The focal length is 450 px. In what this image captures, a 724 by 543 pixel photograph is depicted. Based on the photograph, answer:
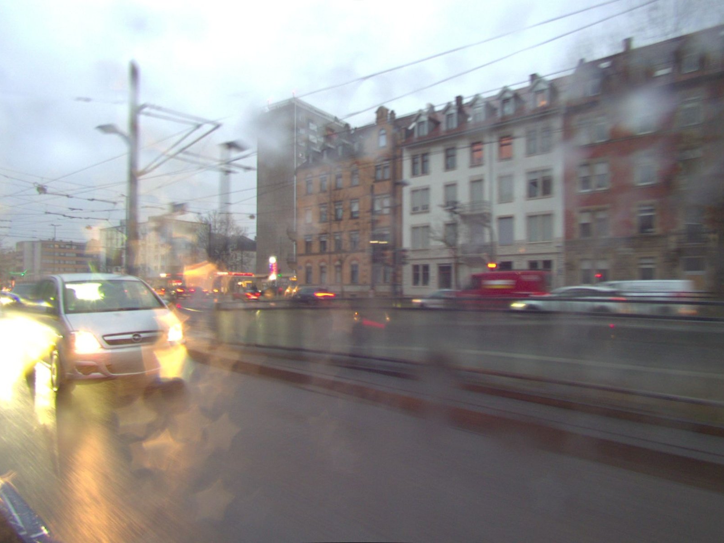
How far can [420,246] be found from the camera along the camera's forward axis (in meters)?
43.2

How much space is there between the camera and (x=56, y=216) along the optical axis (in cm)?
2706

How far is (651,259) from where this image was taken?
31.4 meters

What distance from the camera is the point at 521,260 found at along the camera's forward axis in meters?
37.0

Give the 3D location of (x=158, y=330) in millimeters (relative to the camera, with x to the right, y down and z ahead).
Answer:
(-3246, 909, 7202)

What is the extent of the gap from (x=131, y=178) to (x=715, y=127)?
1456cm

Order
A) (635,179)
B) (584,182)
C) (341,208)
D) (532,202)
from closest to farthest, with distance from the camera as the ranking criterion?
(635,179), (532,202), (584,182), (341,208)

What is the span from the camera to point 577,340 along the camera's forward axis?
4460mm

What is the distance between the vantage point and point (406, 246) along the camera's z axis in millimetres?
44060

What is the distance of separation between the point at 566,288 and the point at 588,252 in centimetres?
1895

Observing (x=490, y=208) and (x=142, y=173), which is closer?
(x=142, y=173)

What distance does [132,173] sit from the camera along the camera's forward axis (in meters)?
14.3

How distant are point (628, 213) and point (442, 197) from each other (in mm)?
15223

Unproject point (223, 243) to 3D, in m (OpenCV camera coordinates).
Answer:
(-3.07, -0.61, 9.99)

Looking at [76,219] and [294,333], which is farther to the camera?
[76,219]

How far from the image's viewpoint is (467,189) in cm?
4025

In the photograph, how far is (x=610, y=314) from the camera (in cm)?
1499

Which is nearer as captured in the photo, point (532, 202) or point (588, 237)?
point (588, 237)

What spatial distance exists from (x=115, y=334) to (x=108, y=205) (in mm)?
19648

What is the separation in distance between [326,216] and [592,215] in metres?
27.5

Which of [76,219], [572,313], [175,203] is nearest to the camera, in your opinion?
[175,203]

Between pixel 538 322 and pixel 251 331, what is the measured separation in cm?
1080

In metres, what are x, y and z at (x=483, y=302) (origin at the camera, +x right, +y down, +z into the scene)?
(5.94, 1.46, 22.13)
